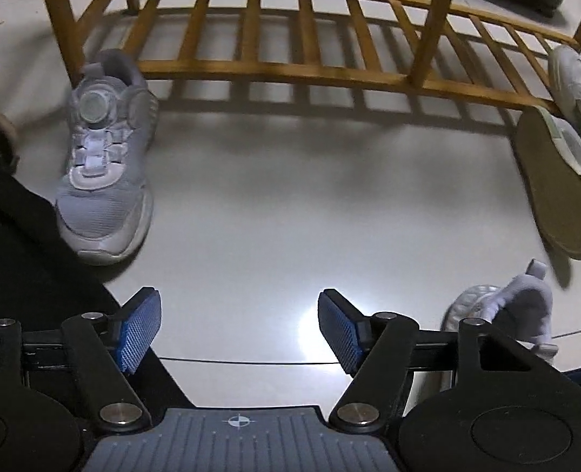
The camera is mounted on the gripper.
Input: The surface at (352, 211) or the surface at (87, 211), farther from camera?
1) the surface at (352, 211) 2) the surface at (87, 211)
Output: 1
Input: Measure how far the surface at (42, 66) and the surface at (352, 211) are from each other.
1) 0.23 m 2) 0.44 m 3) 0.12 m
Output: 2
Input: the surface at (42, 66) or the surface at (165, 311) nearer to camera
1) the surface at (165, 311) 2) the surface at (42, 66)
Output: 1
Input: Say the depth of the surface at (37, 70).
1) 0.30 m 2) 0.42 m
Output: 2
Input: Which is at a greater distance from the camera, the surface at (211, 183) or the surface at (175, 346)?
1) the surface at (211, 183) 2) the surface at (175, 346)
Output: 1
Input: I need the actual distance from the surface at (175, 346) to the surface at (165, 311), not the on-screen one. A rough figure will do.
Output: 0.03 m
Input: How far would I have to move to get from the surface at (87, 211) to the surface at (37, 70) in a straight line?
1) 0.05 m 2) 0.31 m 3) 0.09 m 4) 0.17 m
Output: 2
